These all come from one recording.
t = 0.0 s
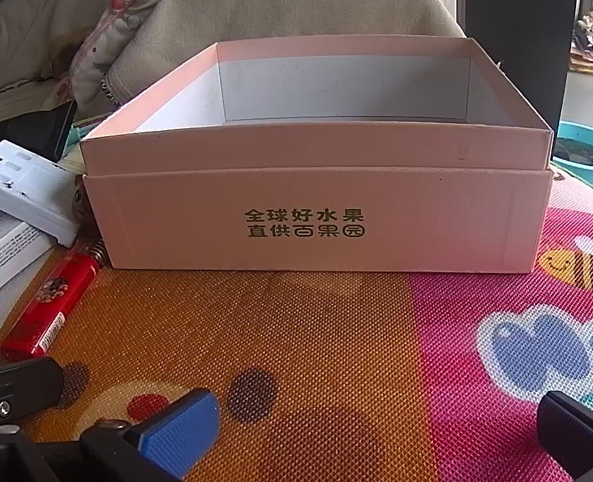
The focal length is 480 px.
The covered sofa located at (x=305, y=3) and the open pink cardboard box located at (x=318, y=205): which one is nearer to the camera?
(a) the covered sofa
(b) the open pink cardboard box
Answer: b
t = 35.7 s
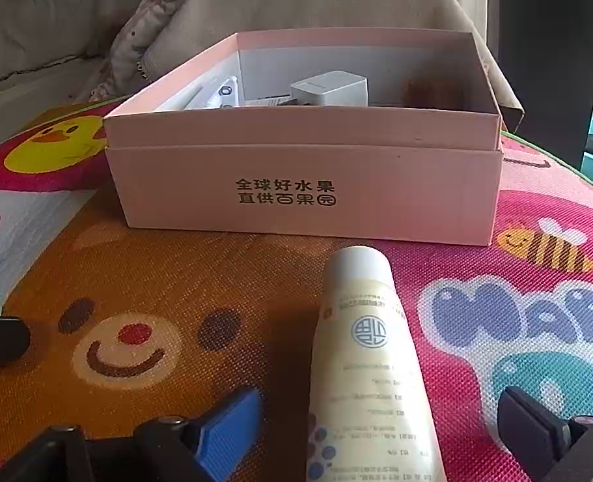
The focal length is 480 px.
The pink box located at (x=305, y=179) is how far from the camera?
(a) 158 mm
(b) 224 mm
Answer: b
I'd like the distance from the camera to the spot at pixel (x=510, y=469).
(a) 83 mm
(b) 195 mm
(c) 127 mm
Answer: c
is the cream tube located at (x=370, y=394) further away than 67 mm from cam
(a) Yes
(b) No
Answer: a
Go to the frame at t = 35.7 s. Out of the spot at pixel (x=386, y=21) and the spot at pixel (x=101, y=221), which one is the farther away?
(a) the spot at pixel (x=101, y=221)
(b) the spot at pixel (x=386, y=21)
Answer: b
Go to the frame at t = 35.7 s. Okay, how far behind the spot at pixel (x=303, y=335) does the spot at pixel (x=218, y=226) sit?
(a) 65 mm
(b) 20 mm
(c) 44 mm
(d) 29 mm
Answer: a
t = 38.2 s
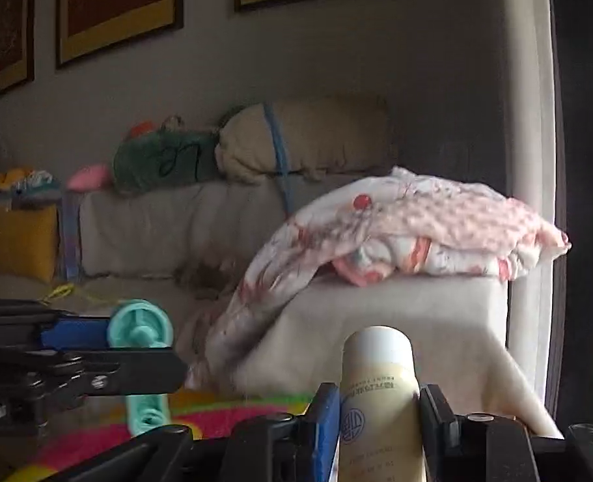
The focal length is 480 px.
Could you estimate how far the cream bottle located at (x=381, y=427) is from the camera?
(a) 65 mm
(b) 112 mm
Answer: b
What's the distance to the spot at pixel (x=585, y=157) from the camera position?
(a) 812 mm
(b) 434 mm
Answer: a
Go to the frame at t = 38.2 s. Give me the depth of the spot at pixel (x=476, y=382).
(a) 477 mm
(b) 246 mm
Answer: a
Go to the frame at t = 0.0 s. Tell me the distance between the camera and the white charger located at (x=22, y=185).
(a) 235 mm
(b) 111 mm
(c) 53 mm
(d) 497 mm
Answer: a
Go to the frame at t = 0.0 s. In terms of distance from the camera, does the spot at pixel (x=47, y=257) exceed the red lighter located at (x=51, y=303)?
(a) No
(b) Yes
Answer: b
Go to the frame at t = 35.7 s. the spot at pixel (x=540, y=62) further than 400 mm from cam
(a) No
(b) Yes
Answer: b
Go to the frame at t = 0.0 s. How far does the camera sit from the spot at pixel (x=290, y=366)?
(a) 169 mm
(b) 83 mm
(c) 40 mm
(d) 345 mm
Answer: a
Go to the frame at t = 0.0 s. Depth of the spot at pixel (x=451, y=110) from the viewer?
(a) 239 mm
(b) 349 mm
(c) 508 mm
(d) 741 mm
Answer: b
